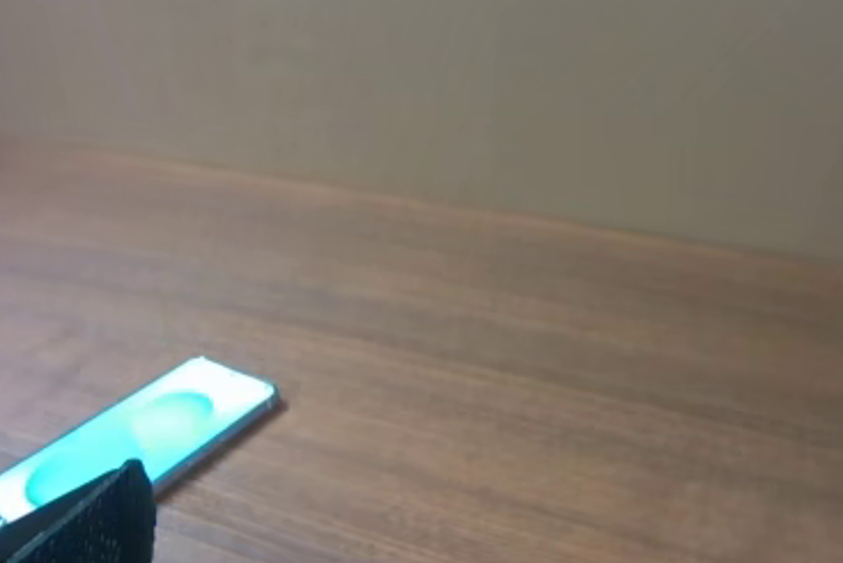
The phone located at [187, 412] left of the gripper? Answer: Yes
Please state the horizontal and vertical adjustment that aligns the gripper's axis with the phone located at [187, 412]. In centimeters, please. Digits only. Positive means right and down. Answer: -17.4, 17.7
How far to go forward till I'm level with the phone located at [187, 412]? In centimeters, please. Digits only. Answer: 24.5
